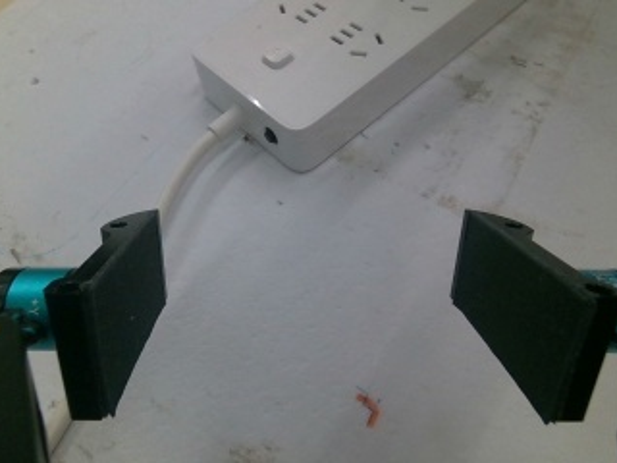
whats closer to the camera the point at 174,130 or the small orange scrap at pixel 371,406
The small orange scrap at pixel 371,406, by the look of it.
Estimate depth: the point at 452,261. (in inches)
6.9 inches, roughly.
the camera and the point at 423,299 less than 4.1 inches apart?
nope
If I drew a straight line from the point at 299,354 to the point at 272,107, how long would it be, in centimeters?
It's about 10.5 centimeters.
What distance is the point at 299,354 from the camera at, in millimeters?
Roughly 161 millimeters.
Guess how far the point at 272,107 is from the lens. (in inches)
Close to 7.2 inches.
